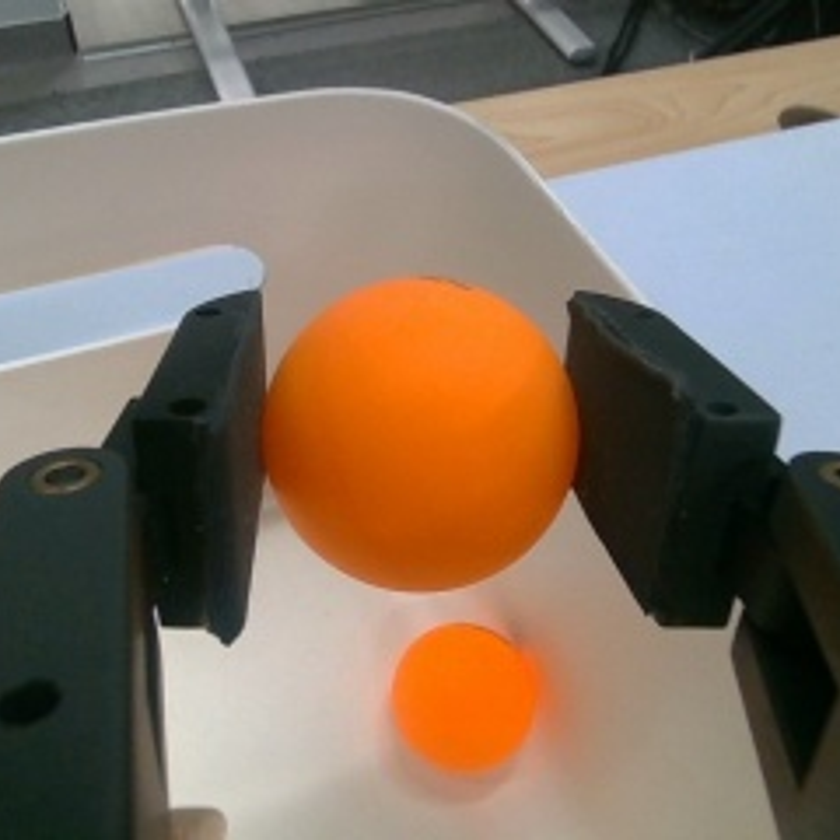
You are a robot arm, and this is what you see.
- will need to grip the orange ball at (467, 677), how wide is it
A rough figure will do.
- approx. 4 cm
